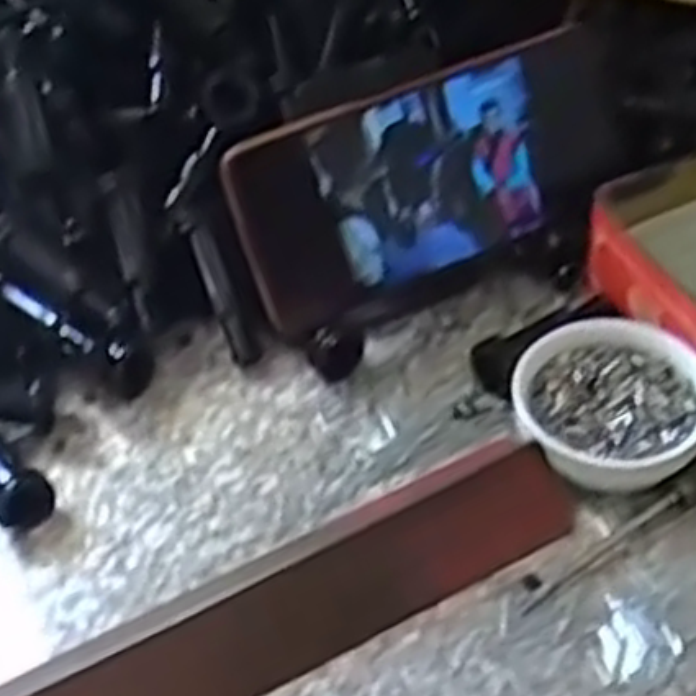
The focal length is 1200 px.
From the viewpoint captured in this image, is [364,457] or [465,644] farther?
[364,457]

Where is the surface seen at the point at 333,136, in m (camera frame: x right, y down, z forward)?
(-0.006, -0.082, 0.471)

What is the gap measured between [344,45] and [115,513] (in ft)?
0.734

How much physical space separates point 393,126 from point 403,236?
0.144 feet

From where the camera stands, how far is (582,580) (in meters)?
0.416

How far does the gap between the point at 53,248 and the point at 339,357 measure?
0.418ft

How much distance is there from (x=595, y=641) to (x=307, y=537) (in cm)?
10.8

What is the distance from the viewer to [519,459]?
0.443m

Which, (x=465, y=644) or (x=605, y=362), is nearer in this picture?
(x=465, y=644)

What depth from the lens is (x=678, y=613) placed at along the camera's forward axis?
40.5 cm

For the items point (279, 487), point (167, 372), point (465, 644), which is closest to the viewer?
point (465, 644)

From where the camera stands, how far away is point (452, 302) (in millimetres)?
521

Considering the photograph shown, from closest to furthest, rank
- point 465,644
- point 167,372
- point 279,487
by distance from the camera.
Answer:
point 465,644 < point 279,487 < point 167,372

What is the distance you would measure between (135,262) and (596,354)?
19.1 cm

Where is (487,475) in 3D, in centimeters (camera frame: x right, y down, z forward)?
(5.1, 4.7, 44.0)

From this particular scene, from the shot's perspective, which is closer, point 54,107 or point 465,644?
point 465,644

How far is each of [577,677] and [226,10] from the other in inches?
12.55

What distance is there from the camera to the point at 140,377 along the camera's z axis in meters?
0.492

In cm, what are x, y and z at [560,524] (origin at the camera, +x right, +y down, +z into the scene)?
(7.7, 6.4, 43.0)

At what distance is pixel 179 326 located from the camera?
20.53 inches

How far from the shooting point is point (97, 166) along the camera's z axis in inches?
20.63

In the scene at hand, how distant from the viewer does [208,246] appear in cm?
50.5

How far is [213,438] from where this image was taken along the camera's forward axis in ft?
1.571
